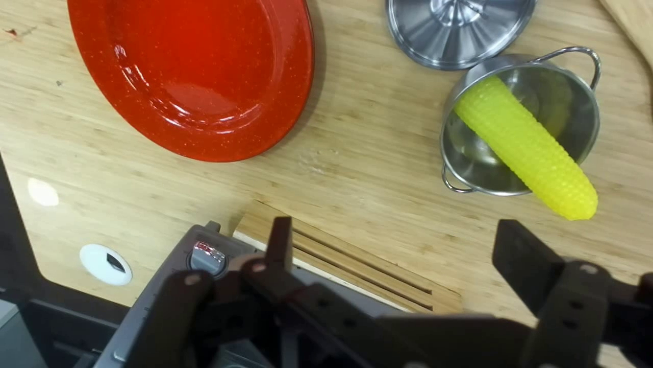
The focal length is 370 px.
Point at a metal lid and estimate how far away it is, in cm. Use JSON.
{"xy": [450, 32], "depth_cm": 32.3}
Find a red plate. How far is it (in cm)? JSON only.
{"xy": [200, 63], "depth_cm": 39.4}
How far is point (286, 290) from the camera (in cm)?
10.0
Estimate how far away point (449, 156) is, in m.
0.336
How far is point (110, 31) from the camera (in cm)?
38.9
